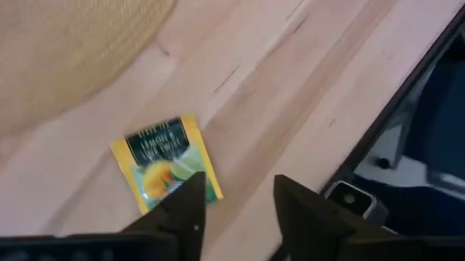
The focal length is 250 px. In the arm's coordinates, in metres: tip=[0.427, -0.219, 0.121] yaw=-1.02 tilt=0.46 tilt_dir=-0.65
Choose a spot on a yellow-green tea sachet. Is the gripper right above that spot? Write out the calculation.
Yellow-green tea sachet: at (165, 161)
Going straight down, the gripper lands at: (181, 144)
Error right in the picture ≈ -0.014 m
Error up in the picture ≈ -0.013 m
Picture right, in the arm's axes = (cos(yaw), sin(yaw)) = (cos(-1.02), sin(-1.02)) = (0.523, -0.852)
Picture up, in the arm's axes = (-sin(yaw), cos(yaw)) = (0.852, 0.523)
Move = error right × picture right + error up × picture up = -0.014 × (0.523, -0.852) + (-0.013) × (0.852, 0.523) = (-0.018, 0.005) m
Target = tip + move = (0.427, -0.219) + (-0.018, 0.005) = (0.409, -0.214) m
Distance to move = √((-0.018)² + 0.005²) = 0.019 m
Lined up (within 0.02 m)? 0.019 < 0.02, so yes
